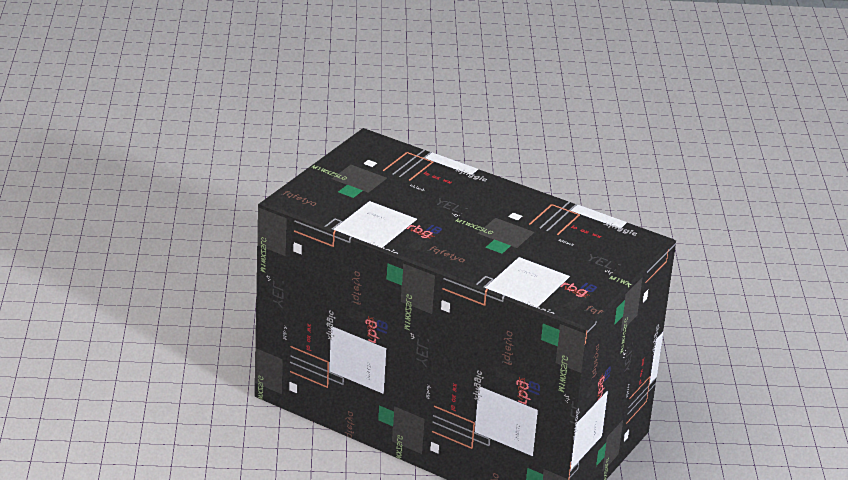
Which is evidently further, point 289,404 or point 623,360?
point 289,404

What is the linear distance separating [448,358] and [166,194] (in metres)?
0.21

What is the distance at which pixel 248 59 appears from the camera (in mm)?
979

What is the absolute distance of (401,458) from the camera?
73.6 centimetres

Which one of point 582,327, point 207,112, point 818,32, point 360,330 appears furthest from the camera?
point 818,32

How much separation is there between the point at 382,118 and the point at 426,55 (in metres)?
0.07

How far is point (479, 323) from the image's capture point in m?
0.69

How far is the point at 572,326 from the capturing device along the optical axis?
669 millimetres

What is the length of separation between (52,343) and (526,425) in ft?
0.63

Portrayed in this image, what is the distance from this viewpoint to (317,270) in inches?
28.27

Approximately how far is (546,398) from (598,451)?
1.55 inches

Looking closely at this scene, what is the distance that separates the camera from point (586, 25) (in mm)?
1029

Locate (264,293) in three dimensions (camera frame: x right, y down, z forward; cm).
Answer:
(-5.5, 1.8, 73.6)

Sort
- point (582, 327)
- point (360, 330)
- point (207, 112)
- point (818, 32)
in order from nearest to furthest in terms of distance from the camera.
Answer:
point (582, 327) → point (360, 330) → point (207, 112) → point (818, 32)

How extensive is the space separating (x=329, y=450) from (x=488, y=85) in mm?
279

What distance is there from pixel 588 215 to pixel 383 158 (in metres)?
0.08

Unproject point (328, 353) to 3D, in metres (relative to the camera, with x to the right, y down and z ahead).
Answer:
(-0.033, 0.039, 0.733)

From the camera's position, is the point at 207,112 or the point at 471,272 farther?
the point at 207,112

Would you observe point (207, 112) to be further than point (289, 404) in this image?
Yes

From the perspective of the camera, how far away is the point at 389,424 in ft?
2.40

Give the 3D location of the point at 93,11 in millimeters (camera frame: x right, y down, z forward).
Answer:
(-157, -108, 1011)

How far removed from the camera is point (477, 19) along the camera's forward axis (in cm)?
102.7

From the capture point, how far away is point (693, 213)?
88.8 centimetres
